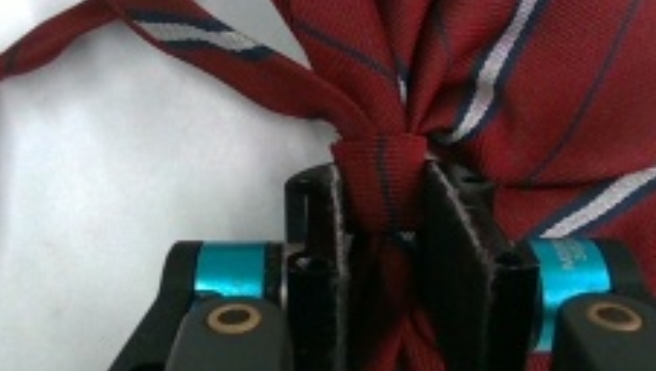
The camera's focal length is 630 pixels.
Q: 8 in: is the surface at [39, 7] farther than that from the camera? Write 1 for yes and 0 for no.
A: 0
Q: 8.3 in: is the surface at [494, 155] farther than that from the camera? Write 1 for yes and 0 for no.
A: 0
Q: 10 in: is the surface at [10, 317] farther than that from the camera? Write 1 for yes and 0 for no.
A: 0
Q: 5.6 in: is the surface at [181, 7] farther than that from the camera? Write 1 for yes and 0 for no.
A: 0
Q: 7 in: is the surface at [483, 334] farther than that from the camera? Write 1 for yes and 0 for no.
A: 0
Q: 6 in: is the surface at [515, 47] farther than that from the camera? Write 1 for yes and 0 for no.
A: 0
